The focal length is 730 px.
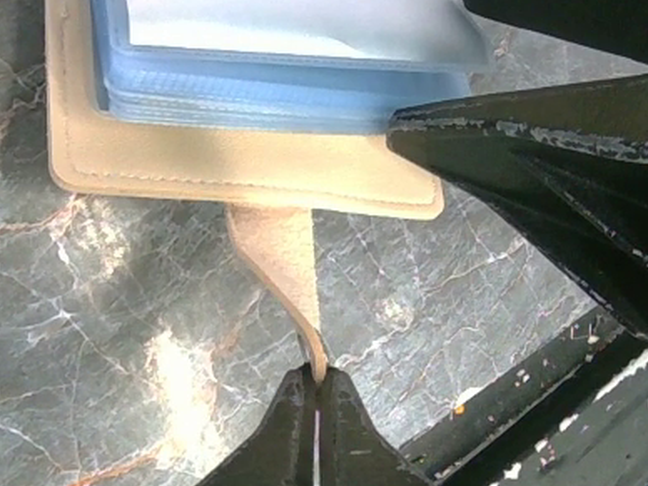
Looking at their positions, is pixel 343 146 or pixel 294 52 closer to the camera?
pixel 294 52

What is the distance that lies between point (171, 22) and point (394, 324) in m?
0.12

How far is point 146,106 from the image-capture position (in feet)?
0.49

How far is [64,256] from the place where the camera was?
17.3cm

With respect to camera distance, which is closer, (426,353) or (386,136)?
(386,136)

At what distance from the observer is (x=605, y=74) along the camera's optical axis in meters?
0.28

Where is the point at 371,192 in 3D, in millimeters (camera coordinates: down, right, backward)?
(-13, 12, -189)

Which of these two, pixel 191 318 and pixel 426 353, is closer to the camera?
pixel 191 318

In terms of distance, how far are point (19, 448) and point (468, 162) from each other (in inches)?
4.85

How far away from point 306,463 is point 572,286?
201 mm

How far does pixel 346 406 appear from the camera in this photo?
12.1 centimetres

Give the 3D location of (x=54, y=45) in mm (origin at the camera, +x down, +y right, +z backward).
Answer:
(-41, -56, -155)

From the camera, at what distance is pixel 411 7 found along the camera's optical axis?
0.599 feet

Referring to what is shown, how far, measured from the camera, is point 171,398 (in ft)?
0.62

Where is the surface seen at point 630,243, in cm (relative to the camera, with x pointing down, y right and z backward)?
(0.0, 6.1, -14.3)

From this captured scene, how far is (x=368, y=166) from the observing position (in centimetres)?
18.9

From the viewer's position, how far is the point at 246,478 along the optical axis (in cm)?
8.9

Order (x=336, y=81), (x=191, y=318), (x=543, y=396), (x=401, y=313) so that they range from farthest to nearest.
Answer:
(x=543, y=396) > (x=401, y=313) > (x=191, y=318) > (x=336, y=81)

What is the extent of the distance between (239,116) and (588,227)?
0.260 feet

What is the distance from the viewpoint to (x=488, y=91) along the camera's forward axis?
24.6 centimetres

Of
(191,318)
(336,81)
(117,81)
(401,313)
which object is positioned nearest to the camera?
(117,81)

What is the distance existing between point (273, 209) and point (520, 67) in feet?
0.40

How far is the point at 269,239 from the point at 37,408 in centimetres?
6.9
